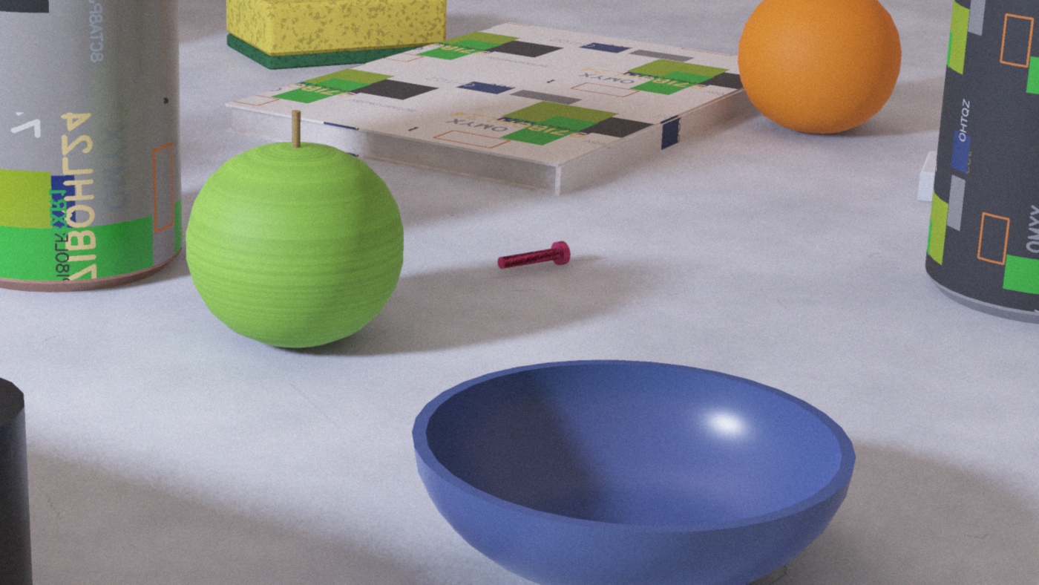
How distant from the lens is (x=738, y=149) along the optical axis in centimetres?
79.7

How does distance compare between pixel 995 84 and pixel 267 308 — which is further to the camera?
pixel 995 84

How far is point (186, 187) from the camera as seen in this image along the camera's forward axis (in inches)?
28.12

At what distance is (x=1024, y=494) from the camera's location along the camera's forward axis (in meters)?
0.484

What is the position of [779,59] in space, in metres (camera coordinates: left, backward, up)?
(-0.104, -0.797, 0.093)

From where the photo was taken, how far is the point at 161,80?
598 millimetres

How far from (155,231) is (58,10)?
7.6cm

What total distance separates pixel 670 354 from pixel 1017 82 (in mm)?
131

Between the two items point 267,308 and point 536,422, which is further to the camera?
point 267,308

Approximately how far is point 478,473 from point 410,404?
0.073 metres

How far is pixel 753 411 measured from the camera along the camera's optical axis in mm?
467

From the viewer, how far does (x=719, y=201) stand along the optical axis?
723 mm

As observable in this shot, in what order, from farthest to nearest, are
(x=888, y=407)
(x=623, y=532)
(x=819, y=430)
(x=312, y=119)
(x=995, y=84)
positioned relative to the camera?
(x=312, y=119) > (x=995, y=84) > (x=888, y=407) > (x=819, y=430) > (x=623, y=532)

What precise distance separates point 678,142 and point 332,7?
0.194m

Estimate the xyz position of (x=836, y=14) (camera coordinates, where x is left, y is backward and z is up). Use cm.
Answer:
(-12.6, -79.4, 11.0)

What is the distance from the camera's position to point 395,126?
764 mm

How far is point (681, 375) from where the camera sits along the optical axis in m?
0.475
